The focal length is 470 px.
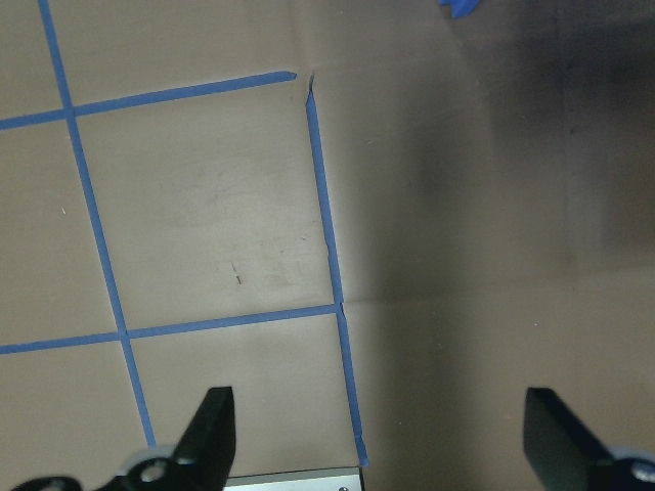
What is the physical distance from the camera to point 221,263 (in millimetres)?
500

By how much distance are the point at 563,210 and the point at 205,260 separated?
0.37 metres

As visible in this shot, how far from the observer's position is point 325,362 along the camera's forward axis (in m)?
0.52

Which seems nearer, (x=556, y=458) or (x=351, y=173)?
(x=556, y=458)

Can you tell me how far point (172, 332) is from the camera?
0.52 meters

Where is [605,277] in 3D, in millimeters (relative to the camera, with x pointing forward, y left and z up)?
(480, -278, -32)

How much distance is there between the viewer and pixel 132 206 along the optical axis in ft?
1.62

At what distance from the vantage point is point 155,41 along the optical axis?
0.46 meters

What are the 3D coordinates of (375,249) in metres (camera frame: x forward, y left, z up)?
(0.488, -0.045, -0.003)

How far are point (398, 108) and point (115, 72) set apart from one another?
0.28 metres

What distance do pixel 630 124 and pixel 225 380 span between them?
0.49m

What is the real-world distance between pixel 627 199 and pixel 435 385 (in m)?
0.27

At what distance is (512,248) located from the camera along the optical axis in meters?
0.48

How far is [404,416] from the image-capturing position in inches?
20.65

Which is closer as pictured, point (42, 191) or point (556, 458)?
point (556, 458)

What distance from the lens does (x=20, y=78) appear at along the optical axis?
472mm

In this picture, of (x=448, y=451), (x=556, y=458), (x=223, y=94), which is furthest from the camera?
(x=448, y=451)

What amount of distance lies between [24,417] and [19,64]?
39.4cm

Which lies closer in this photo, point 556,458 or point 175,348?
point 556,458

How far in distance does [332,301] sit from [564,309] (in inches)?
9.47

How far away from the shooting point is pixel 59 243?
50.6 cm

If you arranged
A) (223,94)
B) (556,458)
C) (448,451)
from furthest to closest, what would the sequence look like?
(448,451) > (223,94) > (556,458)

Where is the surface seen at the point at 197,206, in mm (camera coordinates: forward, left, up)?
(489, 139, 41)
